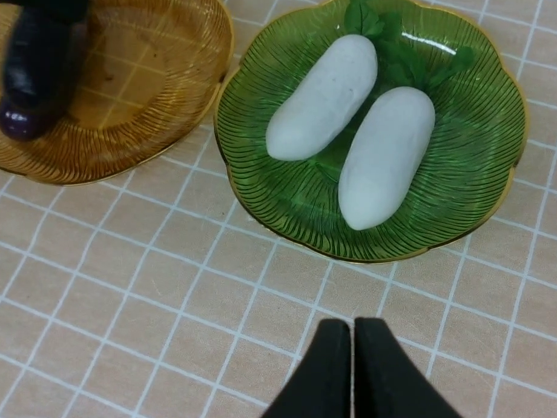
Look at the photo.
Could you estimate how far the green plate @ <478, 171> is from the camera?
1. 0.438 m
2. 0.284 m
1.

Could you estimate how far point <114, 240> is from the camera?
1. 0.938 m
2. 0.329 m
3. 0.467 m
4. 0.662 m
3.

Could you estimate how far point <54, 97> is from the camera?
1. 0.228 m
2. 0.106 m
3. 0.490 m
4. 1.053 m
3.

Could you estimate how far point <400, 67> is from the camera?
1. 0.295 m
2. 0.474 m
2.

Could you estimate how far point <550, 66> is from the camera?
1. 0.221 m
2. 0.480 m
2.

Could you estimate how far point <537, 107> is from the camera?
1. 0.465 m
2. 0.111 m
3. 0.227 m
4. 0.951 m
1.

